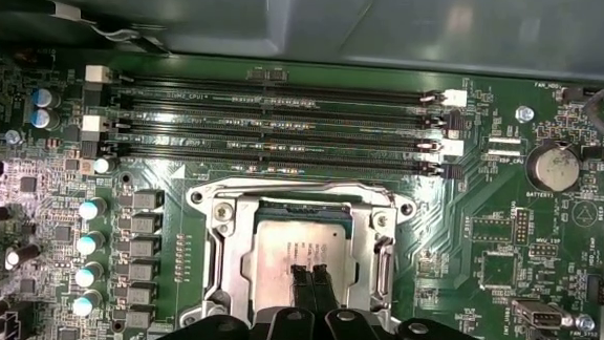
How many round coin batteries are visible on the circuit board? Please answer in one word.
One
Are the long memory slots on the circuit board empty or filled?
The long memory slots are empty.
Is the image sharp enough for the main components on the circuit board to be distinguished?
Yes, the main components on the board are clear enough to be distinguished.
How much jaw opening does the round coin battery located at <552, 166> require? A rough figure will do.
2 cm
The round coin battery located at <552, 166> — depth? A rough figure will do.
19 cm
